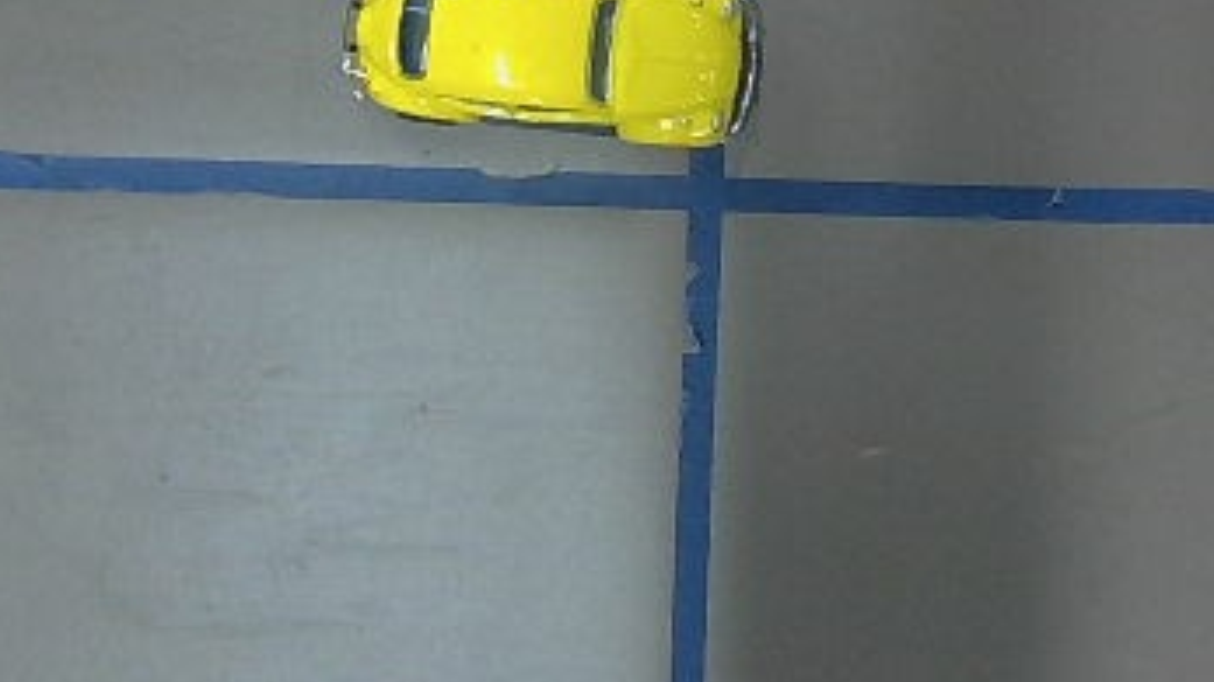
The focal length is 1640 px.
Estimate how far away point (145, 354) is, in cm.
46.3
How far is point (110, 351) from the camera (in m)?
0.463
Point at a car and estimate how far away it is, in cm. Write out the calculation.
Position in the image: (460, 36)
Edges: (344, 24), (758, 68)
Span in the image = sqrt((758 - 344)**2 + (68 - 24)**2) = 416 px
Physical span ~ 11.3 cm
Depth = focal length * physical span / span in the image = 1640 * 11.3 / 416 = 44.5 cm
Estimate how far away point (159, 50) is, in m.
0.457
